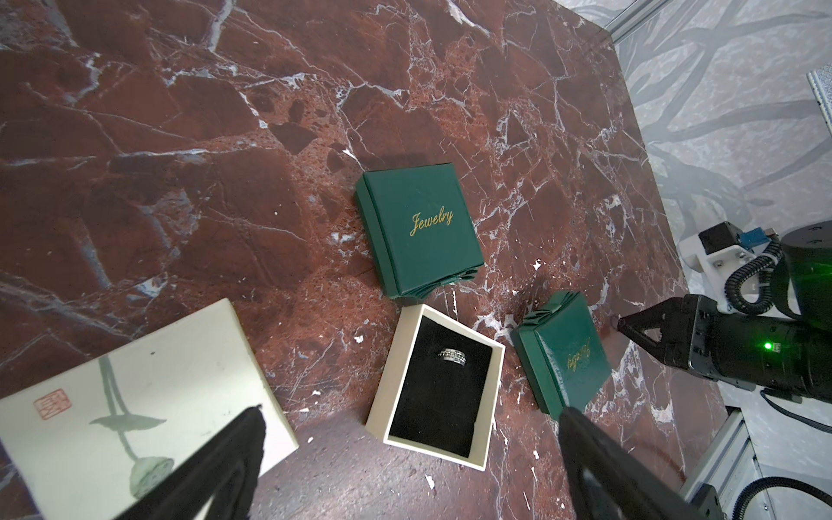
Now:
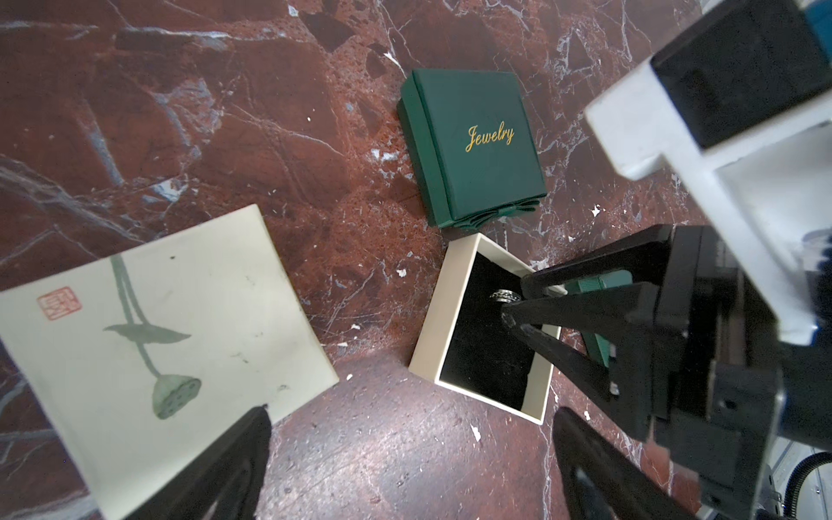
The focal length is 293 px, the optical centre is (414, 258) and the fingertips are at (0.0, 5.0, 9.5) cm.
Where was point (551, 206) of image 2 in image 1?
[496, 265]
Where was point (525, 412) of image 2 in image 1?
[471, 460]
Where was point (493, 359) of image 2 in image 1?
[441, 413]
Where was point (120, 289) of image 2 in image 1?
[106, 386]
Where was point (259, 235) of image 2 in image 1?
[230, 325]
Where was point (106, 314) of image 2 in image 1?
[92, 409]
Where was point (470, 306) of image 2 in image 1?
[420, 366]
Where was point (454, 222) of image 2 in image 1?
[401, 296]
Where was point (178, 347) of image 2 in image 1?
[155, 432]
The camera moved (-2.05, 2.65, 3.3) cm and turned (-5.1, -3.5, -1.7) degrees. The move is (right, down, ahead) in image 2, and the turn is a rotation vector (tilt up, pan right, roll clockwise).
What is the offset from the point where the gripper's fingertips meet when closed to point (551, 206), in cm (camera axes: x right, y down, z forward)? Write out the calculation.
Match in image 1: (496, 265)
Lens distortion: small, but non-square pixels can throw off triangulation
Depth ~ 25.9 cm
Right of the camera ~ 12.2 cm
Down from the camera ~ -4.3 cm
Offset = (right, down, depth) - fingertips = (12.2, -4.3, 25.9) - (0.0, 5.0, 9.5) = (12.2, -9.3, 16.4) cm
Is that point where the fingertips would close? no
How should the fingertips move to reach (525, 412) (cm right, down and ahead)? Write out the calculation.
Match in image 1: (471, 460)
Lens distortion: small
Without the rotation = (471, 460) rotated by (5.1, 3.5, 1.7) degrees = (481, 428)
Parallax in x = 481 - 525 = -44 px
Pixels from centre = 481 - 414 = 67 px
Depth = (focal length * move right - pixels from centre * move ahead) / parallax = (293 * (-2.05) - 67 * 3.3) / (-44) = (-600.65 - 221.1) / (-44) = -821.75 / (-44) = 18.7 cm
Right of the camera ~ 7.1 cm
Down from the camera ~ 9.2 cm
Offset = (right, down, depth) - fingertips = (7.1, 9.2, 18.7) - (0.0, 5.0, 9.5) = (7.1, 4.2, 9.2) cm
Is that point where the fingertips would close? no
